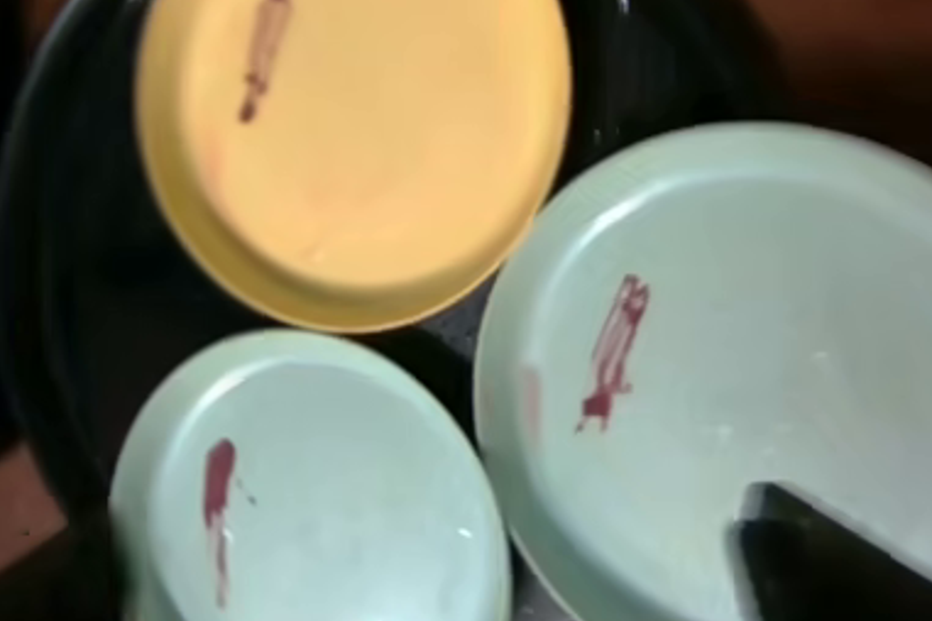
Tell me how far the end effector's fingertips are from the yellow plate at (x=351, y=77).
About 0.263 m from the yellow plate at (x=351, y=77).

